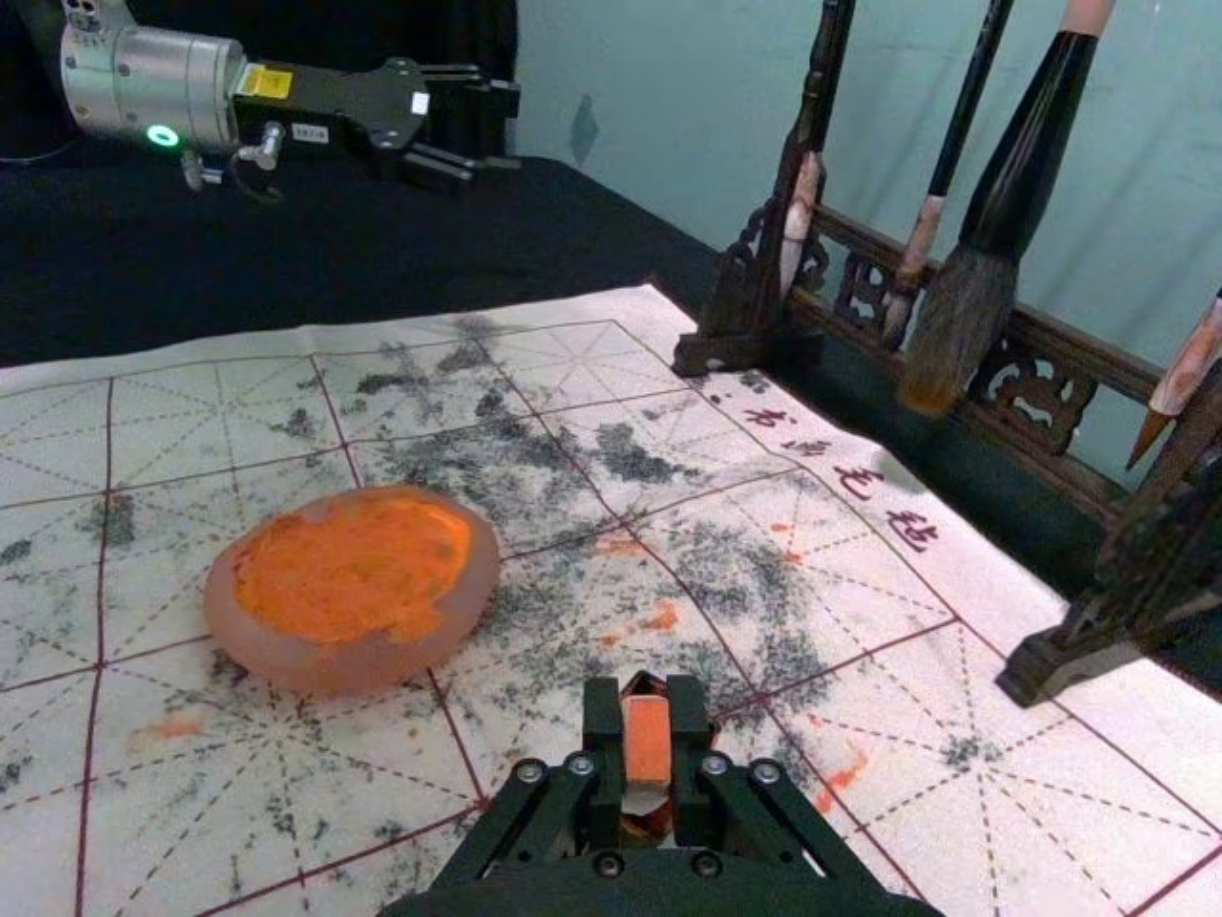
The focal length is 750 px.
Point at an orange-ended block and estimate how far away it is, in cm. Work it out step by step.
Pixel: (646, 711)
Opposite edges: (645, 695), (649, 787)
Size in the image = sqrt((649 - 645)^2 + (787 - 695)^2) = 92 px
True size ≈ 1.7 cm
Depth = focal length * true size / size in the image = 750 * 1.7 / 92 = 13.9 cm
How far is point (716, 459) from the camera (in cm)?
37.9
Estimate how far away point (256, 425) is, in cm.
36.6
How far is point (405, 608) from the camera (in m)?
0.256
